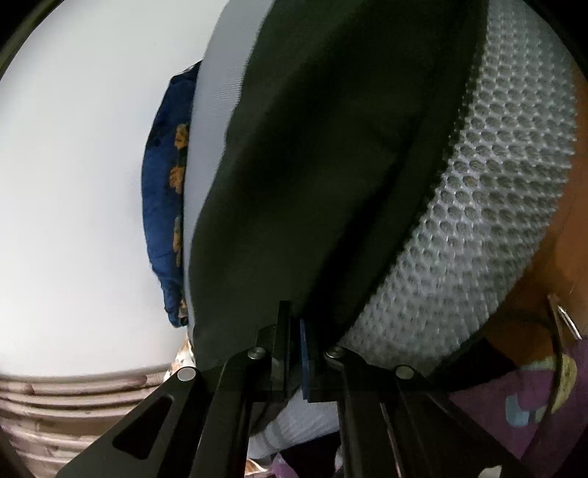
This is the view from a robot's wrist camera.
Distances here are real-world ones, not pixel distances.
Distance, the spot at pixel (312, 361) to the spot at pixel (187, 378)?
4.6 centimetres.
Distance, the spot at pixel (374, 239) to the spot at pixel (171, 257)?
60.5 centimetres.
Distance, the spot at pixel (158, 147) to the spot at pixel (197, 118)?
13.3 centimetres.
